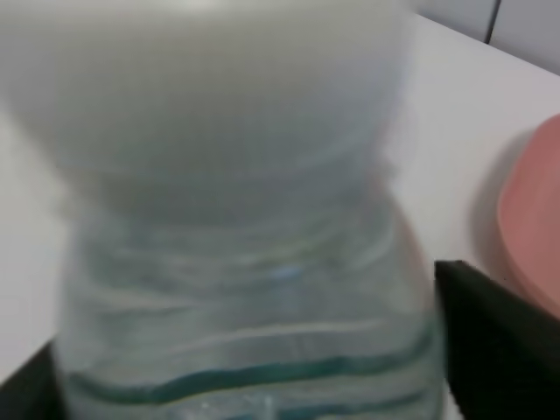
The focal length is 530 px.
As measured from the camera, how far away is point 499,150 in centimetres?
28.8

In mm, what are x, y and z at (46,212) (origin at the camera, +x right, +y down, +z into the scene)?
(-110, -1, 253)

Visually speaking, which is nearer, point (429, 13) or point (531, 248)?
point (531, 248)

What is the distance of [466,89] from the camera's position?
0.326 meters

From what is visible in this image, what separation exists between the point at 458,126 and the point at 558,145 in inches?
2.11

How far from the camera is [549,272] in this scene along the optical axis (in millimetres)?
223

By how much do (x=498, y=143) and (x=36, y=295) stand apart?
24.3cm

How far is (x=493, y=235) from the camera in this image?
0.247 meters

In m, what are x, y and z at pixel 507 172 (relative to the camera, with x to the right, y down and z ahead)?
(0.119, -0.021, 0.276)

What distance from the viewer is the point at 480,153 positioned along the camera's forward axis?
0.286 m

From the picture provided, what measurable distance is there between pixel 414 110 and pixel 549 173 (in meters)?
0.084

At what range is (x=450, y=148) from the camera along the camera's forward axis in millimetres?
289

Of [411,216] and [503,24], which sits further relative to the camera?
[503,24]

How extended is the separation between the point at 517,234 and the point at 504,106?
110mm

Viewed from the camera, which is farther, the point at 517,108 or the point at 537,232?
the point at 517,108

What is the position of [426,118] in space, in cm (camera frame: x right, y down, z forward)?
(8.6, -5.5, 30.7)

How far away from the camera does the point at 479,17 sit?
35.0 centimetres

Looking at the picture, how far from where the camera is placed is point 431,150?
0.945 ft

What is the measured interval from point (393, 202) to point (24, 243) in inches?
6.81

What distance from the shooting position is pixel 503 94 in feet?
1.060

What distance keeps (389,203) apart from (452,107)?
91 mm
